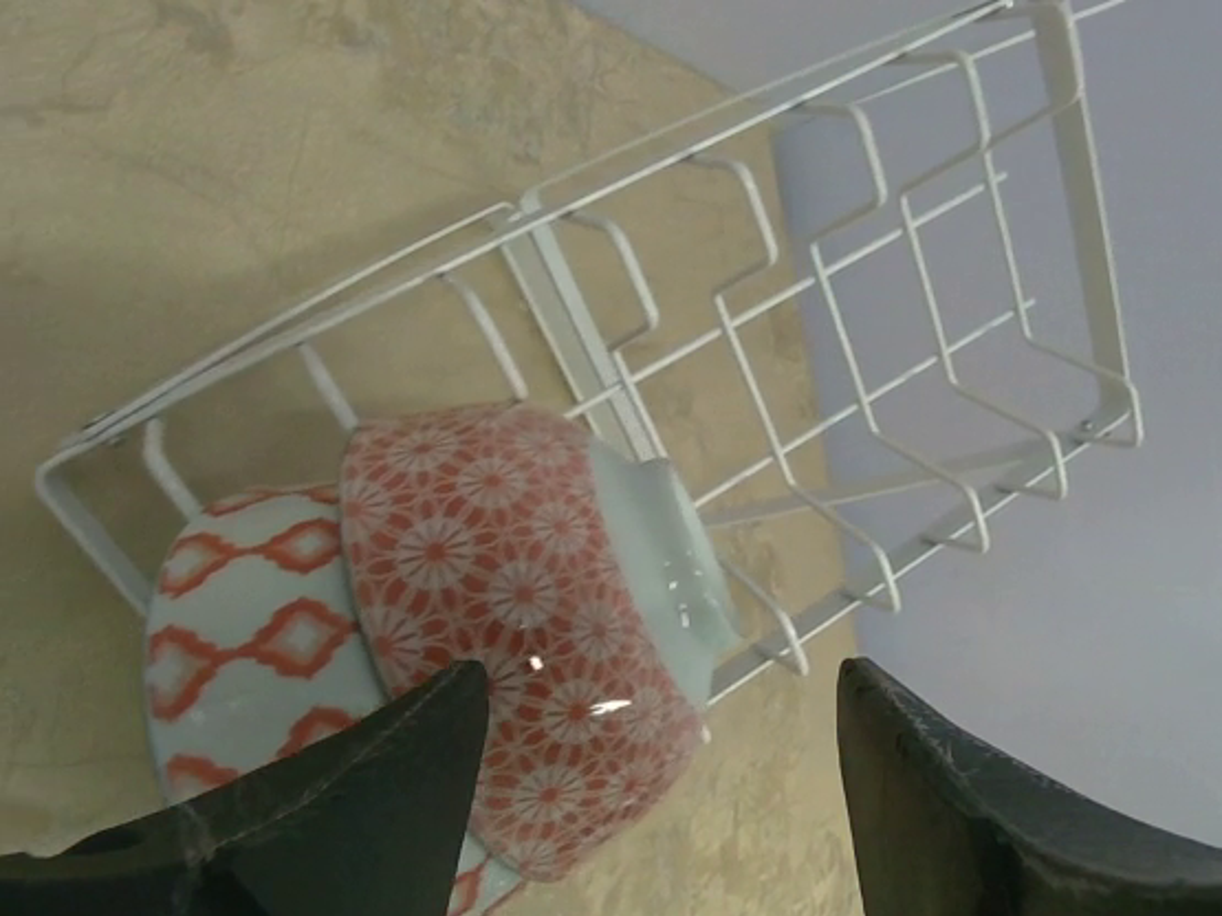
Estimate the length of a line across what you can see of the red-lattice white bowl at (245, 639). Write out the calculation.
Physical size ≈ 3.6 cm
Opposite edges: (146, 662), (354, 611)
Size in the image = sqrt((354 - 146)^2 + (662 - 611)^2) = 214 px
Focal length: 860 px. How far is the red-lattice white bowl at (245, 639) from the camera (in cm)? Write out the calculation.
Distance from the camera = focal length * physical size / size in the image = 860 * 3.6 / 214 = 14.5 cm
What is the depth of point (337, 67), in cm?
27.7
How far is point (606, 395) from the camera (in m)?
0.349
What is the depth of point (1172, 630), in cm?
54.9
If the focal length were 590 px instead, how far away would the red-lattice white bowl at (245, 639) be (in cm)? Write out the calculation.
Distance from the camera = focal length * physical size / size in the image = 590 * 3.6 / 214 = 9.9 cm
